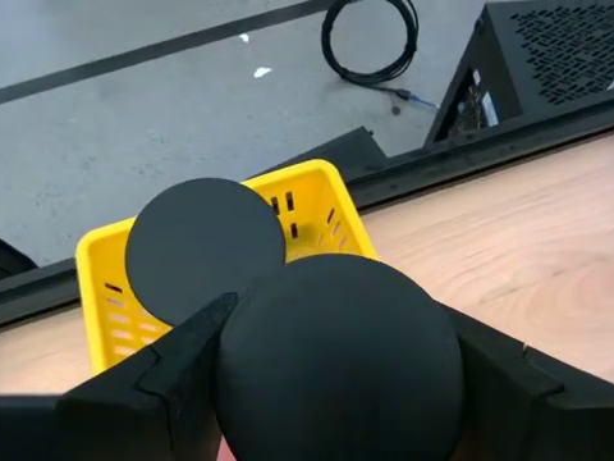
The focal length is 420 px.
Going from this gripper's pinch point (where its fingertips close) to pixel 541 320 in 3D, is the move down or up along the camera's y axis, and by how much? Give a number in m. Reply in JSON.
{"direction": "down", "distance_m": 0.023}

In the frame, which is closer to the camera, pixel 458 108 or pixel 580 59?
pixel 580 59

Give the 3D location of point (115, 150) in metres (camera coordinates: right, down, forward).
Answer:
(-0.591, -0.247, 1.241)

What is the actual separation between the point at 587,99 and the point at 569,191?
0.053 metres

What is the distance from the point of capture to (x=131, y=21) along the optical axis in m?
1.463

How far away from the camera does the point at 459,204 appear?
230mm

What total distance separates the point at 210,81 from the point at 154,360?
1417 mm

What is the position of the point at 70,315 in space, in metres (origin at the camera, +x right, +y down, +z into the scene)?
(-0.123, 0.044, 0.206)

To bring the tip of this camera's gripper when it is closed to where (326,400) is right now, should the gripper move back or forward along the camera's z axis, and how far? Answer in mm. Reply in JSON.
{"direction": "back", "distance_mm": 41}

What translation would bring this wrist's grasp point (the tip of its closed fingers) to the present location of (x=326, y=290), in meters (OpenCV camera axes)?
(0.000, -0.009, -0.033)

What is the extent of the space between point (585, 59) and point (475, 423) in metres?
0.753

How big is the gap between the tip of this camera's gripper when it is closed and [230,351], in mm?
40

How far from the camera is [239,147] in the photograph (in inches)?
49.02

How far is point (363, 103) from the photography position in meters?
1.312

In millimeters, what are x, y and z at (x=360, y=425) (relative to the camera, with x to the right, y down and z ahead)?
(9, 32, 68)

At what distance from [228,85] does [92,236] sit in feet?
4.222

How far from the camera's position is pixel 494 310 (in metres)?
0.207

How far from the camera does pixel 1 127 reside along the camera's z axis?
1278mm

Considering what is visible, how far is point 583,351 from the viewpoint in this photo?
0.656 ft

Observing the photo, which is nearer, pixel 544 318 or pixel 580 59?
pixel 544 318

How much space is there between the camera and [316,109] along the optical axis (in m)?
1.303

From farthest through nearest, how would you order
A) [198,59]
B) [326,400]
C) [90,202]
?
1. [198,59]
2. [90,202]
3. [326,400]

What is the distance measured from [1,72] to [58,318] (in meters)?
1.607

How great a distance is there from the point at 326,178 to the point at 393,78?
130.0 centimetres

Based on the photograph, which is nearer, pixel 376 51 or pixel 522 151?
pixel 522 151

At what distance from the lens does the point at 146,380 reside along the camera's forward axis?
2.40 inches

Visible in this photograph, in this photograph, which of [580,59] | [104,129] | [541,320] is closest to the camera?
[541,320]
